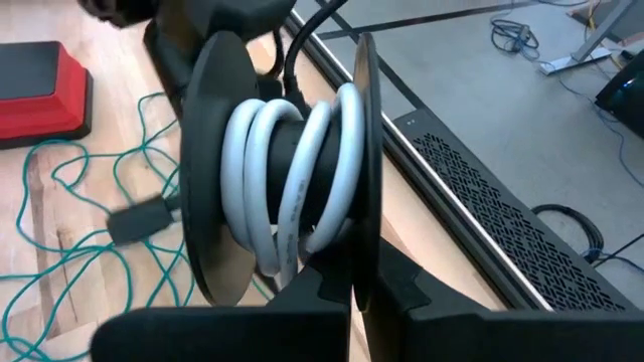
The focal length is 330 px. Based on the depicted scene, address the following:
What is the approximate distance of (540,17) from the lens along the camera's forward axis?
2.448 meters

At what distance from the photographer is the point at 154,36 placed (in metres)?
0.215

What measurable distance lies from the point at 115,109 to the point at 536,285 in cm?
66.2

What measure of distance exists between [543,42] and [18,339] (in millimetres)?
2856

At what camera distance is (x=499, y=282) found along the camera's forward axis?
1.010 feet

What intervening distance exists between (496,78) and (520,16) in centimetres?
93.9

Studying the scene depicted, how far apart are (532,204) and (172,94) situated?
1.535 metres

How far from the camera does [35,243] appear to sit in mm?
282

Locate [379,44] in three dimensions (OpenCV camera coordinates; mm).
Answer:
(332, -814, 1917)

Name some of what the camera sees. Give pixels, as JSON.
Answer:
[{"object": "small black spool", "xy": [282, 160]}]

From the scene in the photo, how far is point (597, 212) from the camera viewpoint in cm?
140.3

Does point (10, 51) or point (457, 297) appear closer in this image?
point (457, 297)

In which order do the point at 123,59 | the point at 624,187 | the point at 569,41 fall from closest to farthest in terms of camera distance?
the point at 123,59 → the point at 624,187 → the point at 569,41

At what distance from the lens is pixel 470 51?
6.625 ft

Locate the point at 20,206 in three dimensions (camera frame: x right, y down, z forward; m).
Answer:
(-0.281, 0.022, 0.298)

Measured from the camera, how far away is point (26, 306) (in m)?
0.254

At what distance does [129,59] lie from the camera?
433mm

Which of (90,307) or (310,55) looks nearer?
(90,307)
